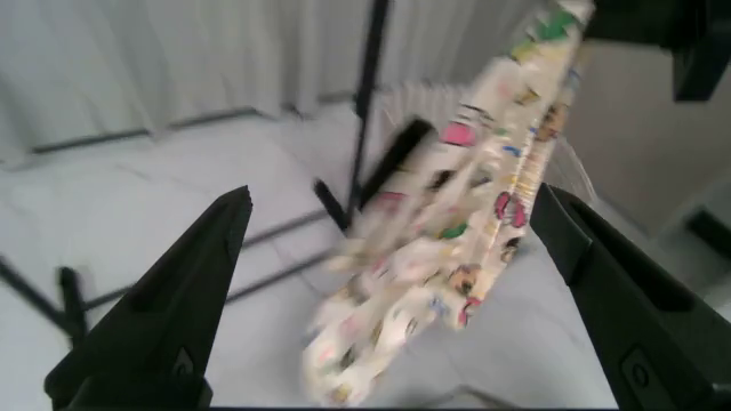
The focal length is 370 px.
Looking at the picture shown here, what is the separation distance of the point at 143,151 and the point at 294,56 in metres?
0.610

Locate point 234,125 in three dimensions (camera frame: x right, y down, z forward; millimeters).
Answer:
(-485, -315, 1398)

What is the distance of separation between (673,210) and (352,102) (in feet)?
4.138

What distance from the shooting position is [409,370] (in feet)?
2.987

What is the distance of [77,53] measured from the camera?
1052mm

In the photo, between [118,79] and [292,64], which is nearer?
[118,79]

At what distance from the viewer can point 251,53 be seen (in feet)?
4.260

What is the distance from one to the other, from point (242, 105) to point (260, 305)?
80.5 cm

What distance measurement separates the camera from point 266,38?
1242 mm

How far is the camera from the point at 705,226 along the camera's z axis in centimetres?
130.9

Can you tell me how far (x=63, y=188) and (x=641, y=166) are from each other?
191.2 cm

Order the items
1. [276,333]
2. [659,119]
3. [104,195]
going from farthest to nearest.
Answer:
[659,119] > [104,195] > [276,333]

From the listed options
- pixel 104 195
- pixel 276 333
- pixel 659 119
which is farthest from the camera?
pixel 659 119

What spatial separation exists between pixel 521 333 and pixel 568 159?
0.499m

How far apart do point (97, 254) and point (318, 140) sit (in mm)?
791

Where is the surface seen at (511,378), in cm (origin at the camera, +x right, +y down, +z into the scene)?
(37.7, 43.3, 93.8)

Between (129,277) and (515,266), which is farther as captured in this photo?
(515,266)

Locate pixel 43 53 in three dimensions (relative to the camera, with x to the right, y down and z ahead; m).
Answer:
(-0.888, -0.433, 1.018)

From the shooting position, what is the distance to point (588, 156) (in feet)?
4.777

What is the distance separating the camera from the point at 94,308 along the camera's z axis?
884mm

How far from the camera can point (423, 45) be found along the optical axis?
156.6 cm

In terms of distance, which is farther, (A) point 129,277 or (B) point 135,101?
(B) point 135,101

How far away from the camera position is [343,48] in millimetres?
1431
